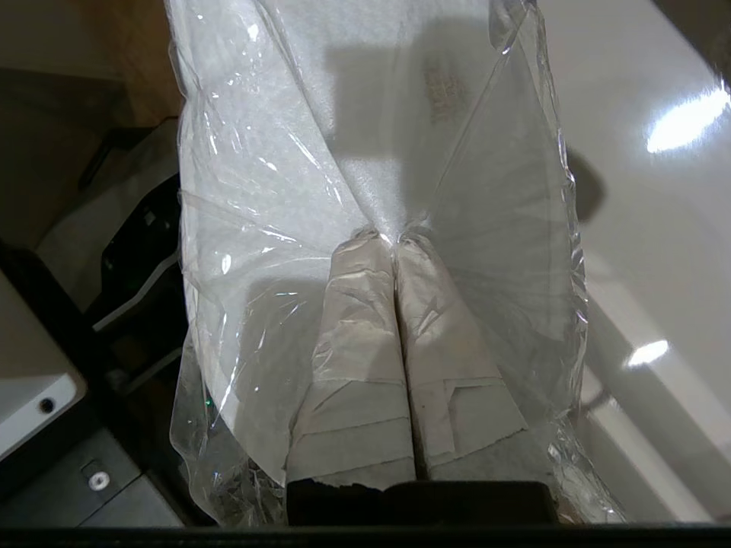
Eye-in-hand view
**Find the depth of the spot at pixel (121,111). I need it in inches.**
40.0

**How far away does the spot at pixel (630,262) sit from the point where this was shot? I need it in inches.**
15.5

**Distance of the spot at pixel (603,262) from the lens? I need it in inches.**
15.8

**Find the distance between the spot at pixel (20,87) and the camera. I need it in inches.**
31.9

**At what distance from the camera does the spot at pixel (131,93) appear? I need it in inches.**
39.6

**Need depth of the spot at pixel (659,277) from the camera. I need it in inches.**
15.3

